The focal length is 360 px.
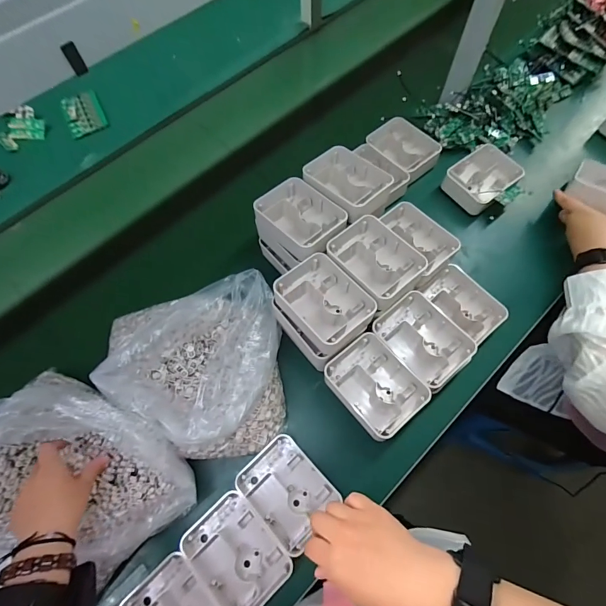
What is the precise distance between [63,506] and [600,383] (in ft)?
2.203

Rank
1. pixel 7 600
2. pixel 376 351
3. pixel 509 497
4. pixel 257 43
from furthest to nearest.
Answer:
pixel 509 497, pixel 257 43, pixel 376 351, pixel 7 600

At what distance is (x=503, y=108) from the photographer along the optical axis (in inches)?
28.99

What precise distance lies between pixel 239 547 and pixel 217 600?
6.3cm

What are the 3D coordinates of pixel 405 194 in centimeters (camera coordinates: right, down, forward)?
(20.3, -21.3, 71.2)

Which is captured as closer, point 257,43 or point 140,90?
point 140,90

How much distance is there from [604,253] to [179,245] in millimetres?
754

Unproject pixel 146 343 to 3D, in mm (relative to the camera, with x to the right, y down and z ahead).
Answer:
(-218, 56, 503)

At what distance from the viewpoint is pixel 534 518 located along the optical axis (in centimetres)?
105.8

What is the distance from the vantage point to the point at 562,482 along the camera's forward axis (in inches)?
40.63

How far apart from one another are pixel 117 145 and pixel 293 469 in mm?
783

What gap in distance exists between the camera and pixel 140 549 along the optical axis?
0.503m

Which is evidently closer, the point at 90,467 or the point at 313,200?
the point at 90,467

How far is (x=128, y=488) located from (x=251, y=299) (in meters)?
0.296

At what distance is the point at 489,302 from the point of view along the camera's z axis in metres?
0.604

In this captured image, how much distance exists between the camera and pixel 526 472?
3.581ft

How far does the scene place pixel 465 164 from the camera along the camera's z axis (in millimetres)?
702

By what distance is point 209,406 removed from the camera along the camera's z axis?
504 millimetres

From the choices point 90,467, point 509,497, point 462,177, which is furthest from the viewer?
point 509,497

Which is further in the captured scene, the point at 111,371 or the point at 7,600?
the point at 111,371

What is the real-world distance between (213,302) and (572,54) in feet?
3.031

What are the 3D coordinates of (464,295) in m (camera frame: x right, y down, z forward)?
(0.282, -0.014, 0.631)

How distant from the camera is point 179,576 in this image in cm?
48.1
